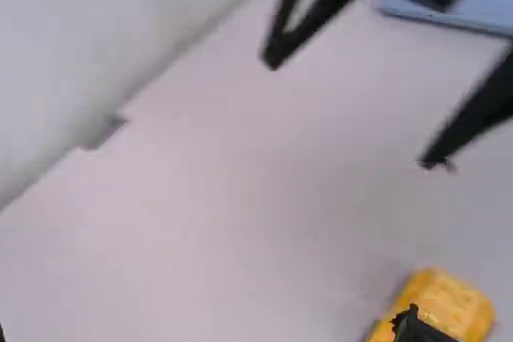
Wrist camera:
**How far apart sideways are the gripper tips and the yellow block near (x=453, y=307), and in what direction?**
17.5 cm right.

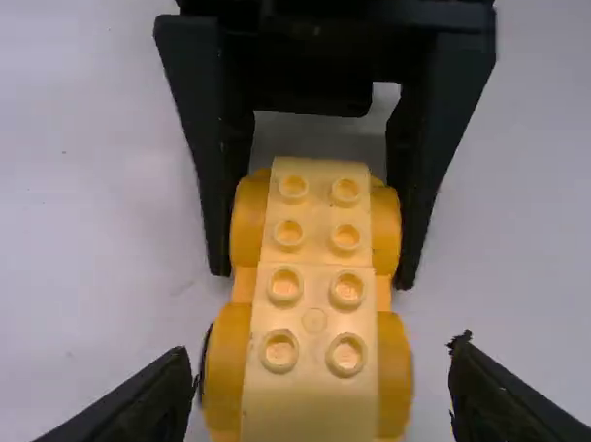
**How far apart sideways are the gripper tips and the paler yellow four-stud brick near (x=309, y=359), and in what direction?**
0.3 cm left.

